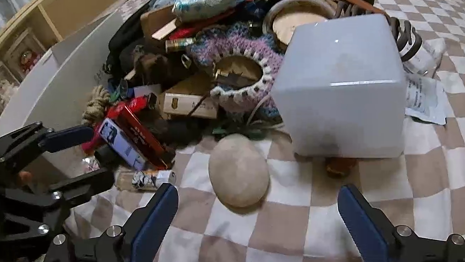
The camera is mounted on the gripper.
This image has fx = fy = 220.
**checking depth order, the checked blanket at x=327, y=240 or the smooth beige oval stone nearer the camera? Tell me briefly.**
the checked blanket

**Would a ruler show the smooth beige oval stone as wider than 10cm? Yes or no?**
No.

**Estimate the distance between the camera and the frosted white plastic cube. [cm] Tell me briefly.**
I'd say 11.3cm.

